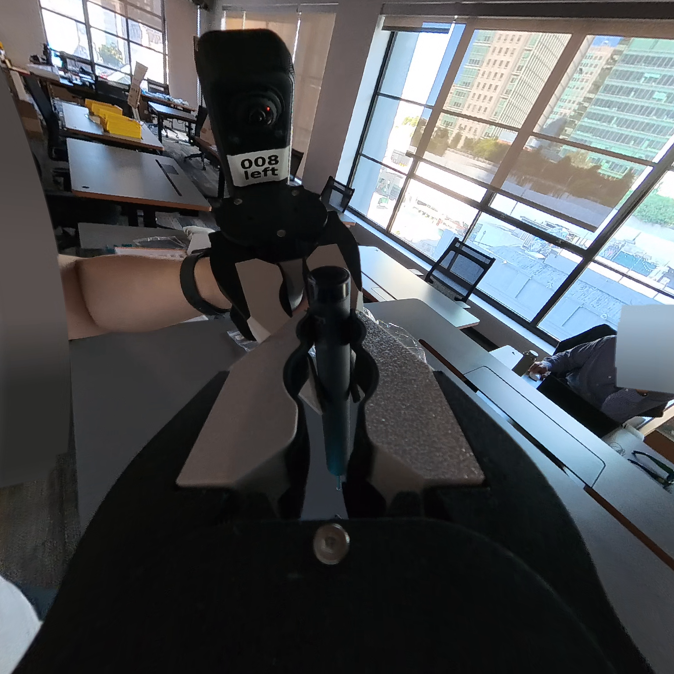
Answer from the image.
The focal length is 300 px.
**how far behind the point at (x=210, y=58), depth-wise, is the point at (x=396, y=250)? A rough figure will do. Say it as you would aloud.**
Four hundred twelve centimetres

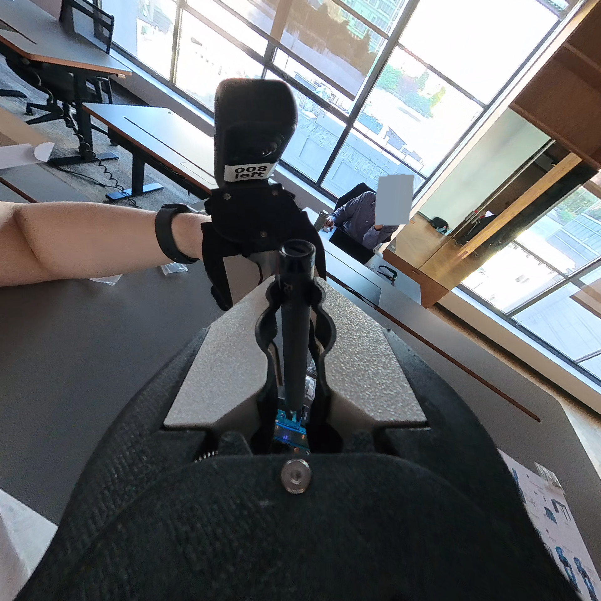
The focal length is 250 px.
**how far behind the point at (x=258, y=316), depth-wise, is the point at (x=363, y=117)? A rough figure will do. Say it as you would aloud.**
Two hundred ninety centimetres

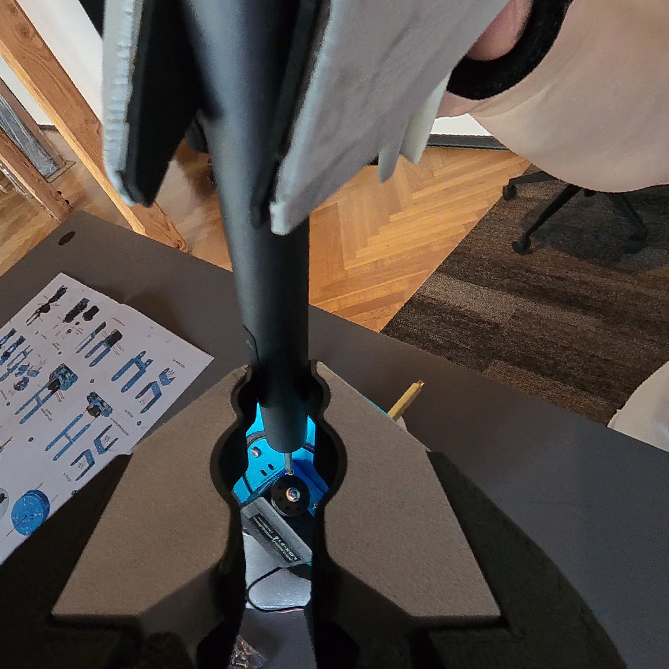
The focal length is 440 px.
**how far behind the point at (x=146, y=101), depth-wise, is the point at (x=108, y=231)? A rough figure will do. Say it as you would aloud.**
Sixty-four centimetres

